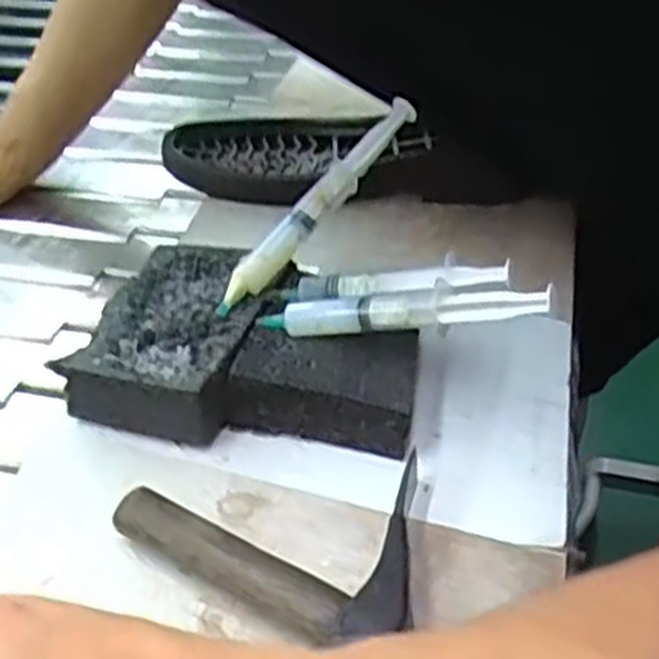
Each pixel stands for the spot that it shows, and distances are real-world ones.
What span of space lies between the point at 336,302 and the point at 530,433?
0.11 m

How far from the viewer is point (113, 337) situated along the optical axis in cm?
46.4

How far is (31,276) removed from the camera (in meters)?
0.68

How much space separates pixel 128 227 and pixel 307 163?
6.64 inches

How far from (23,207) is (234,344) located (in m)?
0.39

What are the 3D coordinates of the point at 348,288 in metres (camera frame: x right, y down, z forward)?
(0.010, -0.020, 0.471)

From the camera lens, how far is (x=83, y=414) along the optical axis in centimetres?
45.3

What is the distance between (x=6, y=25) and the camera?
1142 millimetres

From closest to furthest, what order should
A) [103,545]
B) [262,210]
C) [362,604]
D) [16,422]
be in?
[362,604]
[103,545]
[16,422]
[262,210]

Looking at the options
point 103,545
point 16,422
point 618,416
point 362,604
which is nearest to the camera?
point 362,604

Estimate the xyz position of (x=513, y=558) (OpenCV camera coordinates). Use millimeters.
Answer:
(78, 97, 398)

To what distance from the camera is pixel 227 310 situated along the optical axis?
0.49 metres

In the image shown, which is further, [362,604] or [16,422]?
[16,422]

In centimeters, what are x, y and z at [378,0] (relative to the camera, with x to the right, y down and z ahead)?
(2.3, -15.7, 45.2)

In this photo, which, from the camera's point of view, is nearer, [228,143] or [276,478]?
[276,478]

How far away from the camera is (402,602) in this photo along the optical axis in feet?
1.17

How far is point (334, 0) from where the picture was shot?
1.566 feet

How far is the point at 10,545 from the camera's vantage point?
1.473 ft

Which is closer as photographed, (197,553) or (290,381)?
(197,553)

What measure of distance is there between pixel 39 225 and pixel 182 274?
26.4cm

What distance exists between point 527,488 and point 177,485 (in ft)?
0.53

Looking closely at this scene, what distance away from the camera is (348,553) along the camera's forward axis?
1.309 ft

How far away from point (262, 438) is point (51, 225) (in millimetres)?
357
